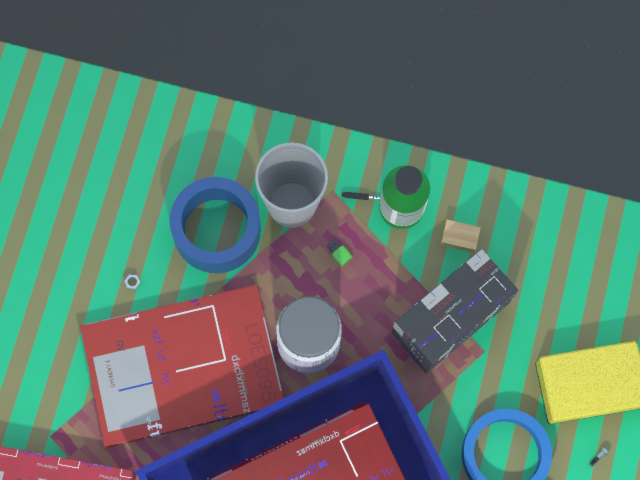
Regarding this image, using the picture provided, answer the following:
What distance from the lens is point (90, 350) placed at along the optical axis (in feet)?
5.283

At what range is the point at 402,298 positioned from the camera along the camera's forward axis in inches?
64.76

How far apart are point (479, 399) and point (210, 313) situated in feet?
1.062

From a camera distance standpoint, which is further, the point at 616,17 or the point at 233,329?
the point at 616,17

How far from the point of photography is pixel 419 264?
5.435 feet

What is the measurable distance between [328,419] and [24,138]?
1.640 ft

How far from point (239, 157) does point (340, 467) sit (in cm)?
40.2

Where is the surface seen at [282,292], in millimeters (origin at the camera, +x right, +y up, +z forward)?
(-44, -61, 1645)

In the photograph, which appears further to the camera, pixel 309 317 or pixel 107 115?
pixel 107 115

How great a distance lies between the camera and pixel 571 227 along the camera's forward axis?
1.670m

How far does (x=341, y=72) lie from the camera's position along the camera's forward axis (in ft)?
8.527

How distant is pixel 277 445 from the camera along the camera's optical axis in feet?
5.071

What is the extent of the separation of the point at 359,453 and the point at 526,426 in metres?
0.207

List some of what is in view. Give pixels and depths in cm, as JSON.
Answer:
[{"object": "jar", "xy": [308, 334], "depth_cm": 152.5}, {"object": "bottle", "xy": [404, 196], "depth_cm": 157.4}]

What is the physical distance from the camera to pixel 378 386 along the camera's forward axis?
5.301 feet

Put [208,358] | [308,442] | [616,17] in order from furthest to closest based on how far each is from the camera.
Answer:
[616,17] > [208,358] > [308,442]

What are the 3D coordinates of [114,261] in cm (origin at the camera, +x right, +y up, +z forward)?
(-24.0, -2.5, 165.3)

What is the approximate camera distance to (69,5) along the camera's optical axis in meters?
2.625
